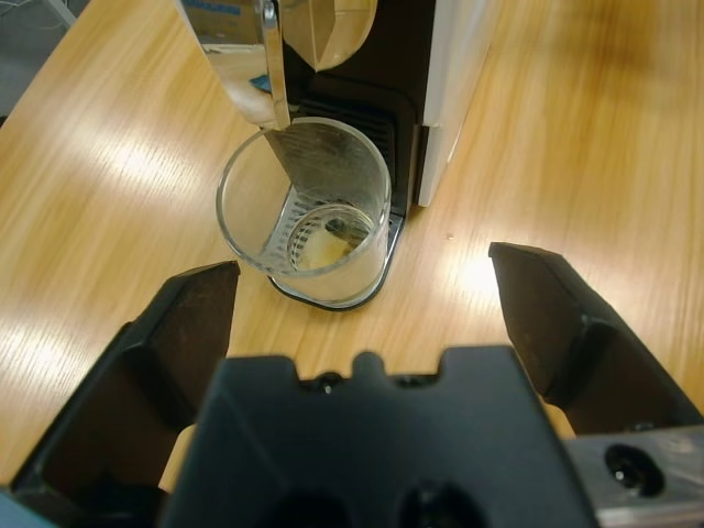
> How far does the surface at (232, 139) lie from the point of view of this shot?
Close to 27.7 cm.
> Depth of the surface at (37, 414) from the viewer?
About 23.5 cm from the camera.
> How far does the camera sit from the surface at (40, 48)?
Depth: 139.4 cm.
